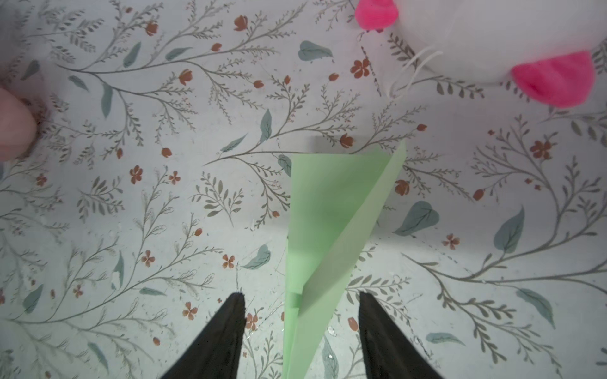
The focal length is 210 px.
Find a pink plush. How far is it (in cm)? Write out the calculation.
Location: (376, 13)
Edge pixels: (354, 15), (398, 15)
Size in the image = 398 - 354 = 44 px
Physical size ≈ 3.1 cm
Distance = focal length × physical size / size in the image = 210 × 3.1 / 44 = 14.8 cm
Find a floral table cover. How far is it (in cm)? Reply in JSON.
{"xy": [178, 98], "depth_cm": 21.4}
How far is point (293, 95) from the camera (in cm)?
19.1
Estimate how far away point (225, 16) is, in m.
0.213
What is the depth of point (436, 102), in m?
0.167
